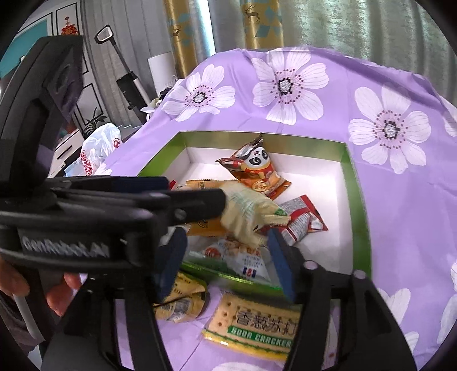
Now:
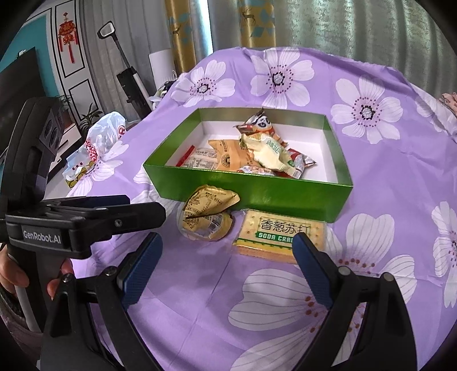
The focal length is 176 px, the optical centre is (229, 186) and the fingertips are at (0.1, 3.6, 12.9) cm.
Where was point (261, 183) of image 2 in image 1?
[235, 283]
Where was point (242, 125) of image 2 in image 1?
[228, 160]
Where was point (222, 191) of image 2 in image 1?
[187, 277]
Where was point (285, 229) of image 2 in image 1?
[266, 326]
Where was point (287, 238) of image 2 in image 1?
[267, 337]
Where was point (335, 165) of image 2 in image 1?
[352, 223]
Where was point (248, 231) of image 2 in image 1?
[220, 322]
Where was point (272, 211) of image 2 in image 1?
[255, 298]
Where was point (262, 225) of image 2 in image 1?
[238, 318]
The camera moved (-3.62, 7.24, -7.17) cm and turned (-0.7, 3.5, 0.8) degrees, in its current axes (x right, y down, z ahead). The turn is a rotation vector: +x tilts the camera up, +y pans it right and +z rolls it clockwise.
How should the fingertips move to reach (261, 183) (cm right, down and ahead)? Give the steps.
Match in image 1: (235, 283)
Lens distortion: too large to triangulate
Depth by eye ≈ 18.7 cm
Right of the camera = (x − centre x) × depth ÷ focal length = (261 − 229) × 18.7 ÷ 176 = 3.4 cm
Down from the camera = (y − centre y) × depth ÷ focal length = (183 − 186) × 18.7 ÷ 176 = -0.3 cm
Offset = (right, down, depth) − fingertips = (3.4, -0.3, 18.7) − (0.1, 3.6, 12.9) = (3.3, -3.9, 5.8) cm
Between the fingers? no
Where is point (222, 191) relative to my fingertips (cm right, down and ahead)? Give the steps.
Match in image 1: (187, 277)
Lens distortion: too large to triangulate
Depth by eye ≈ 20.2 cm
Right of the camera = (x − centre x) × depth ÷ focal length = (222 − 229) × 20.2 ÷ 176 = -0.8 cm
Down from the camera = (y − centre y) × depth ÷ focal length = (191 − 186) × 20.2 ÷ 176 = 0.6 cm
Offset = (right, down, depth) − fingertips = (-0.8, 0.6, 20.2) − (0.1, 3.6, 12.9) = (-0.9, -3.0, 7.3) cm
Between the fingers? no
